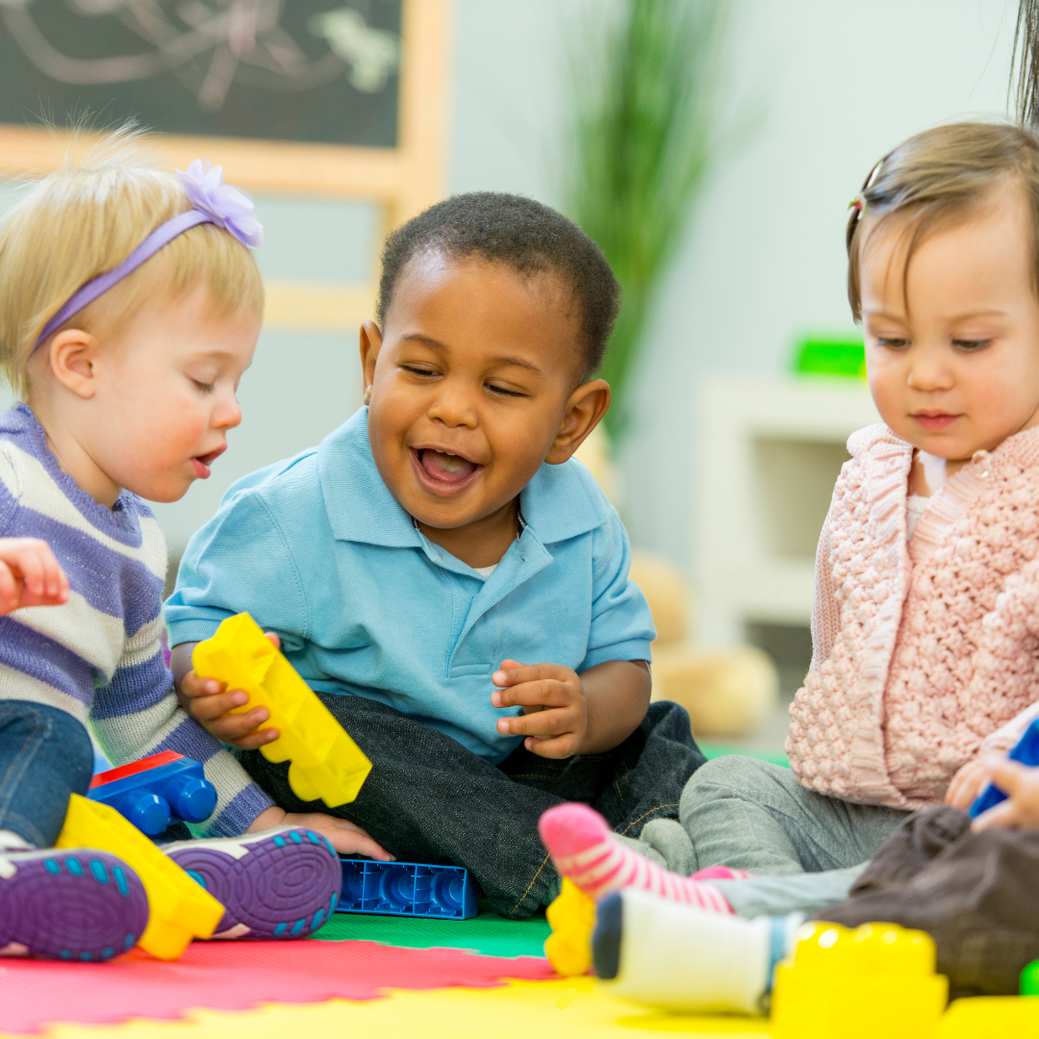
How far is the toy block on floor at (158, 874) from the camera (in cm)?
170.0
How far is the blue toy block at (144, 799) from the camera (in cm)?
179.9
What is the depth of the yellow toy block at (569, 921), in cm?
166.2
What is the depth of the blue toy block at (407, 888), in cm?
186.3
